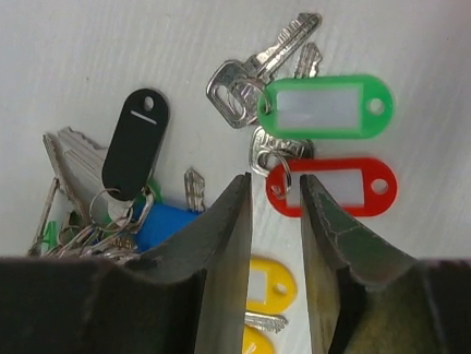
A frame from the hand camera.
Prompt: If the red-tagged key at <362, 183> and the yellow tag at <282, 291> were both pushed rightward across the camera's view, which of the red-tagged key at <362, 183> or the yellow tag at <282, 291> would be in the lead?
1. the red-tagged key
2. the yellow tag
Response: 1. the red-tagged key

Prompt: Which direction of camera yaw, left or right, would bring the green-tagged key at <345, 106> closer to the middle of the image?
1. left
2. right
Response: 2. right

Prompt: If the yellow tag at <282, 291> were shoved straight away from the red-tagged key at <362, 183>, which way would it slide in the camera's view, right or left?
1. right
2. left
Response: 2. left

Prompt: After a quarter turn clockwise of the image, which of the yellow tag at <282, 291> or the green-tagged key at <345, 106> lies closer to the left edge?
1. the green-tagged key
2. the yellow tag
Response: 2. the yellow tag

